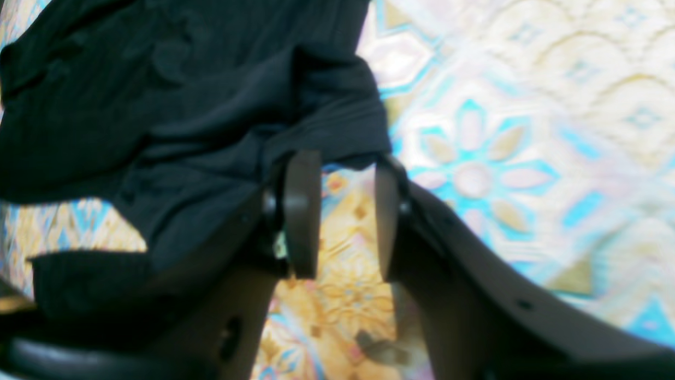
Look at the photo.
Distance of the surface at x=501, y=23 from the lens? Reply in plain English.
Estimated at 13.8 cm.
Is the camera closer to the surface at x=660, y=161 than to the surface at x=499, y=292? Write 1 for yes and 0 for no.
0
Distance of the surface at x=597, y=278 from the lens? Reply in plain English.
Close to 11.7 cm.
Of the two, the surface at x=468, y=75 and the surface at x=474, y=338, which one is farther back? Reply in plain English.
My answer is the surface at x=468, y=75.
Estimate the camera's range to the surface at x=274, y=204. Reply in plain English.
The depth is 8.6 cm.
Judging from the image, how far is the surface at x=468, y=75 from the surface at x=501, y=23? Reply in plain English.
It's about 2.6 cm.
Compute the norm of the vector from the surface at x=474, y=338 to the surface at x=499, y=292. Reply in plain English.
Looks like 1.2 cm.
